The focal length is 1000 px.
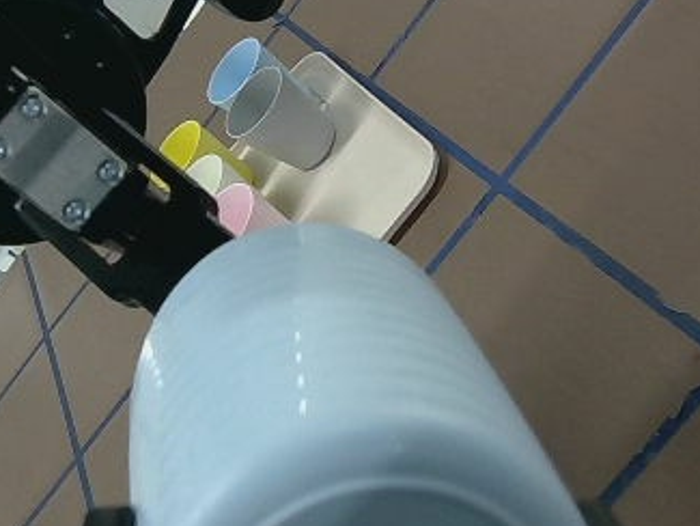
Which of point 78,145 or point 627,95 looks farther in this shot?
point 627,95

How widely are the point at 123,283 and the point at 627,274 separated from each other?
45.9 centimetres

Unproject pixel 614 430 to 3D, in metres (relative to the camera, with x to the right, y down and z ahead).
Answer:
(0.152, 0.095, 0.594)

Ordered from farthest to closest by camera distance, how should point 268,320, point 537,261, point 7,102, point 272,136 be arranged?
1. point 272,136
2. point 537,261
3. point 7,102
4. point 268,320

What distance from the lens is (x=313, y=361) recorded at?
5.20 inches

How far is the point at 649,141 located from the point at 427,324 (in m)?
0.560

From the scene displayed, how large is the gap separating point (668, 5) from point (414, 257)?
0.262 m

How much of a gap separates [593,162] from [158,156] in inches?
19.97

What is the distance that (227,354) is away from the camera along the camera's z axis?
143mm

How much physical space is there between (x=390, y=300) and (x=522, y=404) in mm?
515

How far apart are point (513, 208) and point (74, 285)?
678 mm

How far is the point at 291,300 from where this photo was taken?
150 mm

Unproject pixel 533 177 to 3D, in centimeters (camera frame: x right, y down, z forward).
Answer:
(13.3, -6.2, 73.2)

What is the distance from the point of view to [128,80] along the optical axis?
0.273m

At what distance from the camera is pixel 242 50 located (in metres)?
0.959

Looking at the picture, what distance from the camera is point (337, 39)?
1028 mm

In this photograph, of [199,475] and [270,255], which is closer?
[199,475]

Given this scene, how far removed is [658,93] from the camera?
2.237 ft

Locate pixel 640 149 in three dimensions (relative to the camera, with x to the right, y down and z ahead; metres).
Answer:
(0.192, -0.075, 0.671)

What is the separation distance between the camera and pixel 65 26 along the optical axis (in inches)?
10.30

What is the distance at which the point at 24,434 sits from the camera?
1140 millimetres

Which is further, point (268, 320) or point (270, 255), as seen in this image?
point (270, 255)

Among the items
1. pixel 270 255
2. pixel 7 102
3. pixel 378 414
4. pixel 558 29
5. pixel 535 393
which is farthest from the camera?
pixel 558 29
